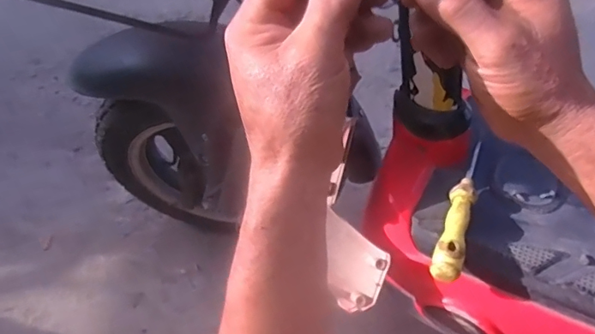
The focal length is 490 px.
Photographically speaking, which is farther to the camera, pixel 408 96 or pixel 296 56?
pixel 408 96

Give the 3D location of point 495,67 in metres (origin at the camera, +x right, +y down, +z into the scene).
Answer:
(0.106, -0.053, 0.261)

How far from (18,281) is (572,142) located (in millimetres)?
908

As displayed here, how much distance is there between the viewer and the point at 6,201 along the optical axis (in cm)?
100.6

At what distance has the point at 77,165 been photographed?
1.046 m

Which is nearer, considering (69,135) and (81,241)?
(81,241)

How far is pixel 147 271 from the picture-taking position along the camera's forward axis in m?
0.895

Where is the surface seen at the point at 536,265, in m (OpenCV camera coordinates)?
(0.227, 0.093, 0.464)

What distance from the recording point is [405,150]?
1.767 feet

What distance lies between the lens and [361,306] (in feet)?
1.572

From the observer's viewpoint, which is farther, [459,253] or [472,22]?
[459,253]

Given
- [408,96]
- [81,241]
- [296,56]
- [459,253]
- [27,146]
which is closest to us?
[296,56]

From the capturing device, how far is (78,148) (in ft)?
3.564

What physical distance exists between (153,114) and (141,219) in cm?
38.0

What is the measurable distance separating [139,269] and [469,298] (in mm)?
621

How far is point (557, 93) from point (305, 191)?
14.7 centimetres

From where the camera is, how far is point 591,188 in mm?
288

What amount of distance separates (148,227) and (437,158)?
0.630 m

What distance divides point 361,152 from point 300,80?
0.453 metres

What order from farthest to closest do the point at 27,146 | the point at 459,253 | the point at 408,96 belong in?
the point at 27,146
the point at 408,96
the point at 459,253

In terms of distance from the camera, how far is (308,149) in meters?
0.257

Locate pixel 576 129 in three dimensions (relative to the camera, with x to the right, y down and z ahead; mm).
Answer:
(154, -21, 270)

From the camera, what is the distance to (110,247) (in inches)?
36.02
